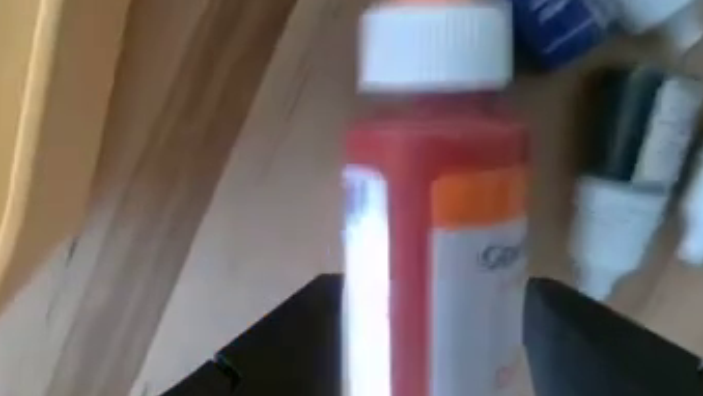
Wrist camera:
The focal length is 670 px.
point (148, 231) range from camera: 0.15 meters
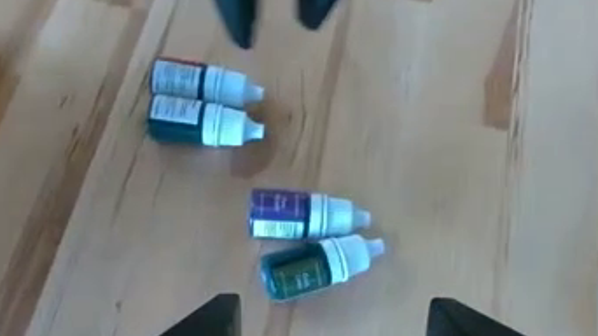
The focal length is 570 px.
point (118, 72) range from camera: 0.26 meters
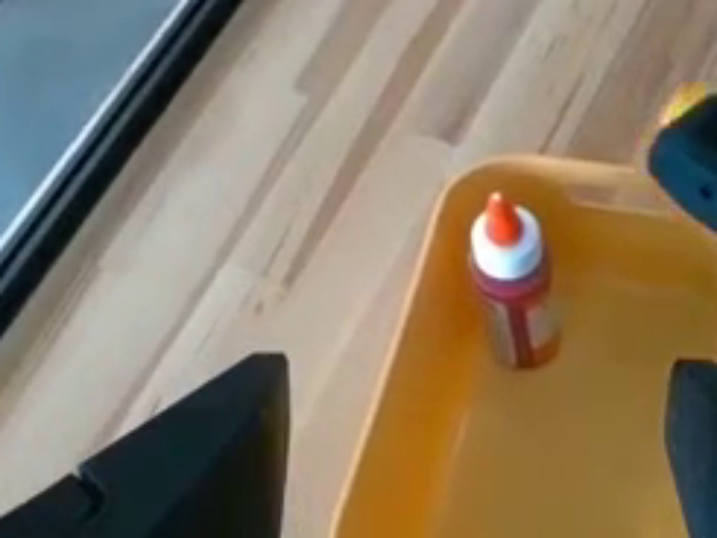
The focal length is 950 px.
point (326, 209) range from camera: 0.53 meters
